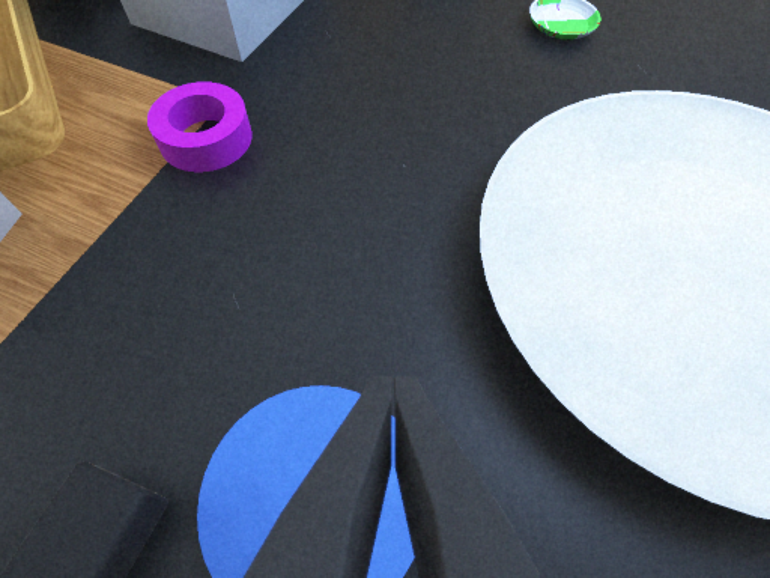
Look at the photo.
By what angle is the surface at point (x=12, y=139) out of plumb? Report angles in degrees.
0
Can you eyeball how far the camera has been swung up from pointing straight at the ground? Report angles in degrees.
30
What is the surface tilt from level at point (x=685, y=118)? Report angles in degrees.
31
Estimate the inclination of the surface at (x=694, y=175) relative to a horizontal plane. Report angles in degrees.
0
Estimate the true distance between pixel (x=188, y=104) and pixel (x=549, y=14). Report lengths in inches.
10.6
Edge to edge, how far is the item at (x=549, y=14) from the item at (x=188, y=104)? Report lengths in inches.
8.5
